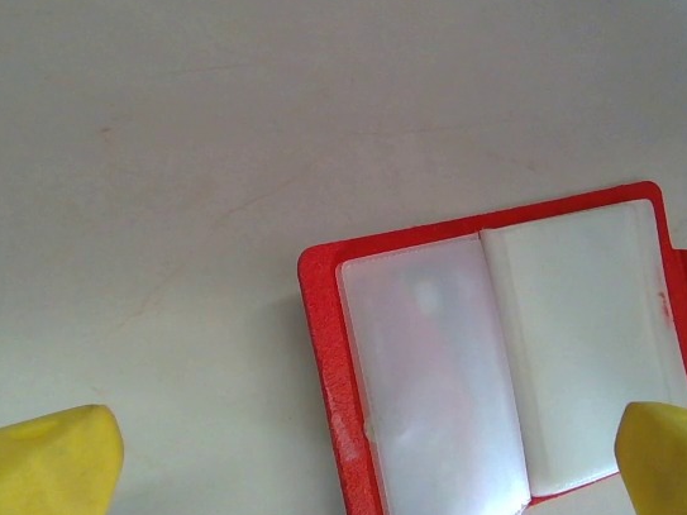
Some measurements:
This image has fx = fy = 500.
| the open card holder seen at (x=497, y=361) distance from viewpoint | 17.8 cm. |
| range to the point at (x=635, y=373) | 19.2 cm. |
| the point at (x=491, y=252) distance to camera | 18.0 cm. |
